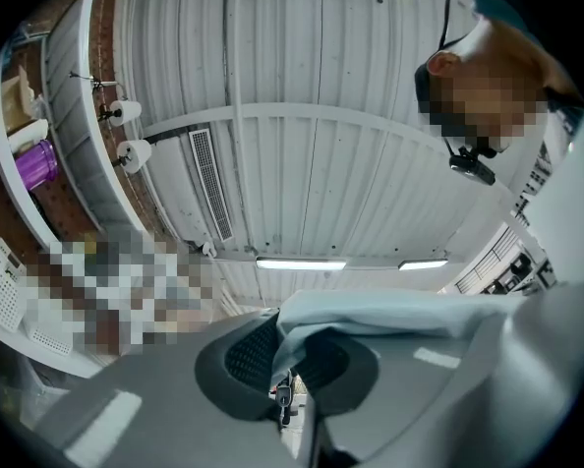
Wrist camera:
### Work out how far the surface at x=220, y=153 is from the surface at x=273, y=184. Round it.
In the real scene, the surface at x=220, y=153 and the surface at x=273, y=184 are separated by 65cm, point to point.

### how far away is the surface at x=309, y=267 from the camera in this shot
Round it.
In camera coordinates, the surface at x=309, y=267 has a depth of 194cm.

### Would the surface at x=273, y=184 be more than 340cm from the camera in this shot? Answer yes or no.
No.

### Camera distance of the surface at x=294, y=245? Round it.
The camera is separated from the surface at x=294, y=245 by 221cm.

